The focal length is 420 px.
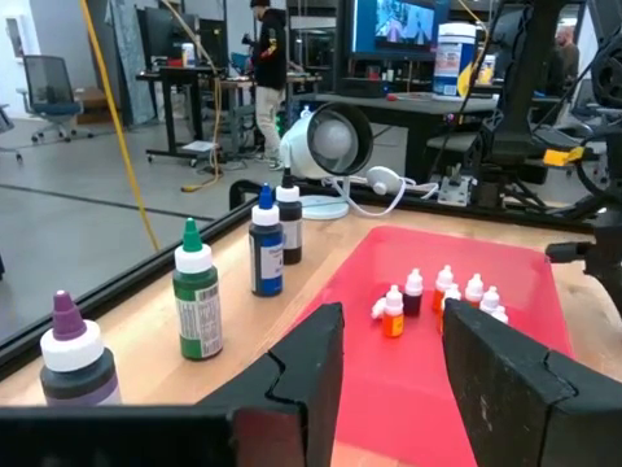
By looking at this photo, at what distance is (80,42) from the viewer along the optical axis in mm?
4600

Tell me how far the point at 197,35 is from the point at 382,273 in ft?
12.52

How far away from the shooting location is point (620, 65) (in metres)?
0.36

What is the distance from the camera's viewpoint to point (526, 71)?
0.59 m

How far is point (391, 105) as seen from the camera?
110.0cm

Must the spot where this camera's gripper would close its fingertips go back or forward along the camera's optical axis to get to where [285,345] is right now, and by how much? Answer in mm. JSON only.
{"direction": "back", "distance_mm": 29}

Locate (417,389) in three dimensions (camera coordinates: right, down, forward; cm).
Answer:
(6.4, 9.3, 24.4)

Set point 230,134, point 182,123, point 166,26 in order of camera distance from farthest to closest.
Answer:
point 182,123 → point 230,134 → point 166,26

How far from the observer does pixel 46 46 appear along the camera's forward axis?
4362mm

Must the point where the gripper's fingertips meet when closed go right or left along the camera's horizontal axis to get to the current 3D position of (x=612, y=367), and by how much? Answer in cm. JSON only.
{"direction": "right", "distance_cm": 24.1}

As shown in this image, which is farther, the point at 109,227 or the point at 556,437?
the point at 109,227

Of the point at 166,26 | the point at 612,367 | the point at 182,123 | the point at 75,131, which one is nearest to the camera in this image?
the point at 612,367

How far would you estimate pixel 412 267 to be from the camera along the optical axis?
18.27 inches

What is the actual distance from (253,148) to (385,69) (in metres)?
3.05

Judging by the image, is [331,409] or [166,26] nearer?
[331,409]

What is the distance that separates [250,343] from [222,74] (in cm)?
368.9

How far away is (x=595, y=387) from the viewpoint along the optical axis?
0.06 metres

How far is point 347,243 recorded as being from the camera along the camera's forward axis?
0.59 metres

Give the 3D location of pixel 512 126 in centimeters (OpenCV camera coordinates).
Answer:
(31.3, -16.6, 62.5)

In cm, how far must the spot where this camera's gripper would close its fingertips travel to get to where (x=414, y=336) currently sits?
29.8

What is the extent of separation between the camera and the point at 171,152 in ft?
12.40

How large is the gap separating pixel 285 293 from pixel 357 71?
0.94 meters

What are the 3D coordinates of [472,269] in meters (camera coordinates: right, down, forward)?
(0.174, 0.038, 0.437)

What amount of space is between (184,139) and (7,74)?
1.85 meters

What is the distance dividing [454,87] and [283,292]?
96.4 centimetres

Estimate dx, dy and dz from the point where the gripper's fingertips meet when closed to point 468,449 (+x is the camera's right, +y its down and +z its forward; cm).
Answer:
(7.6, 11.2, 13.9)

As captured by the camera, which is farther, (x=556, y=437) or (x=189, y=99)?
(x=189, y=99)
